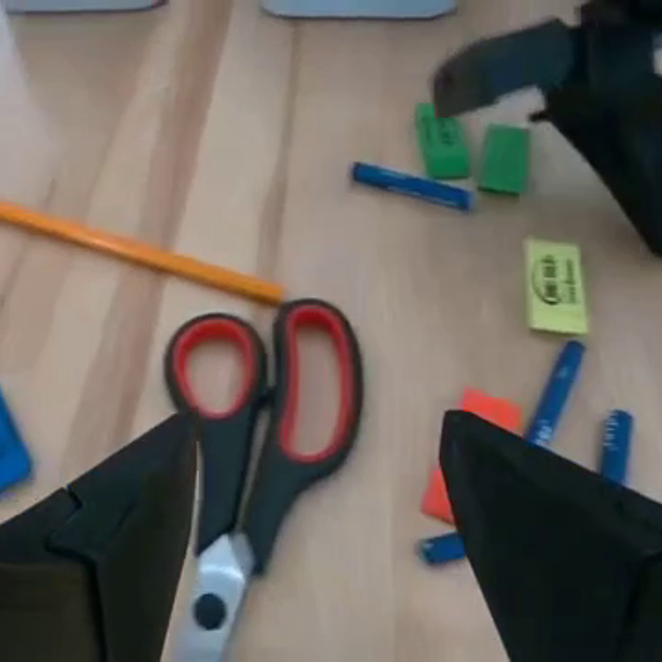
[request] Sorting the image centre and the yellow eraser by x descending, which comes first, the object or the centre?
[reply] the object
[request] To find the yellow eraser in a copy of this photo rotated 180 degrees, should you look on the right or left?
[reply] left
